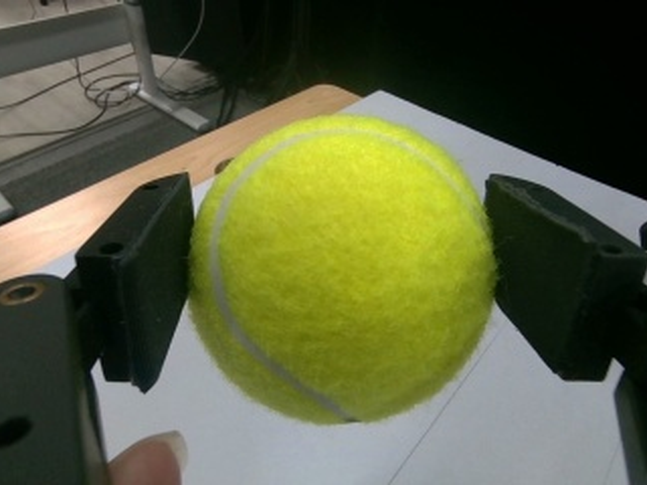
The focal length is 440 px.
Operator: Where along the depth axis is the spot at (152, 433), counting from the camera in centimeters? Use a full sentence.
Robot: From the lens, the spot at (152, 433) is about 25.6 cm away.
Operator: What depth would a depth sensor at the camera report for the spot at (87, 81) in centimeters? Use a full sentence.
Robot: Along the camera's viewing axis, the spot at (87, 81) is 204.3 cm out.
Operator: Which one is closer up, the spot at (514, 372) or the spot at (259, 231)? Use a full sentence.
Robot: Looking at the spot at (514, 372) and the spot at (259, 231), what sits nearer the lens is the spot at (259, 231).
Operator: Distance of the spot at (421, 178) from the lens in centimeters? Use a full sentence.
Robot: From the look of it, the spot at (421, 178) is 9.3 cm from the camera.
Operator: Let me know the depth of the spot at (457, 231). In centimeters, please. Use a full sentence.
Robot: From the lens, the spot at (457, 231) is about 9.2 cm away.
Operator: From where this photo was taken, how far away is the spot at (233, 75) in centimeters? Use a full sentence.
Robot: The camera is separated from the spot at (233, 75) by 206.7 cm.
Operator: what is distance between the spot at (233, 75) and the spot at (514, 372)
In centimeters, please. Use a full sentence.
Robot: Between the spot at (233, 75) and the spot at (514, 372), the distance is 204.8 cm.
